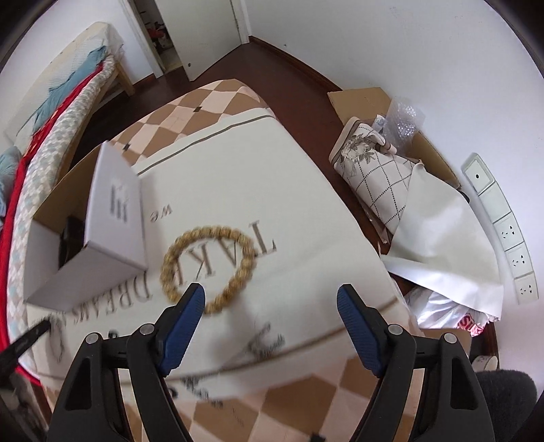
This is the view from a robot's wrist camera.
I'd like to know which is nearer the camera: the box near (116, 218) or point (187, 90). the box near (116, 218)
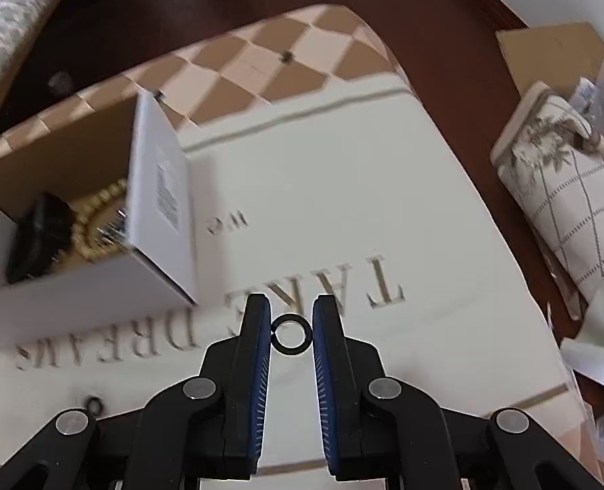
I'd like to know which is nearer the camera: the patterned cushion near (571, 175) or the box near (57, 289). the box
